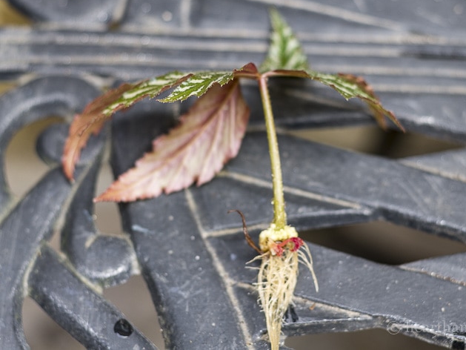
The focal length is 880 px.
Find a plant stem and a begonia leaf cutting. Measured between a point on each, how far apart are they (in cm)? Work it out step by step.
Plant stem: at (273, 156), depth ≈ 27.8 cm
Begonia leaf cutting: at (204, 119), depth ≈ 29.8 cm
Gap across the image ≈ 2.7 cm
Depth gap = 29.8 - 27.8 = 2.0 cm
Straight-line distance = √(gap across the image² + depth gap²) = √(2.7² + 2.0²) = 3.4 cm
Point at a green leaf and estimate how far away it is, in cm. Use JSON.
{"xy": [136, 94], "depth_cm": 27.8}
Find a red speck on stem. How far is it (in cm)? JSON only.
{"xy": [287, 245], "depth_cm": 27.1}
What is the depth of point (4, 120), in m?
0.321
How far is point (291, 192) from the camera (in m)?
0.307
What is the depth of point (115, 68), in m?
0.347
